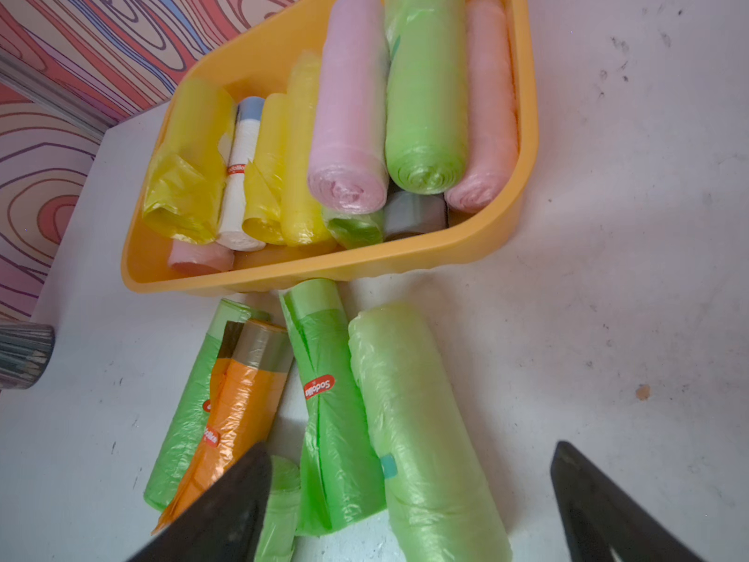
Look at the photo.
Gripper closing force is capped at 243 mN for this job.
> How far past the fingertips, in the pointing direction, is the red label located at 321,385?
9.0 cm
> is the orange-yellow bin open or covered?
Open, no lid on it
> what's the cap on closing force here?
The closing force is capped at 243 mN.
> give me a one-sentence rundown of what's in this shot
An orange-yellow bin holds rolls of thin plastic in yellow, pink, green and other colours, with more green and orange rolls lying on the pale surface in front of it and dark gripper fingers at the bottom edge.
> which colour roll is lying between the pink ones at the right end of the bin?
The green one
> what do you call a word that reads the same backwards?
It's called a palindrome.
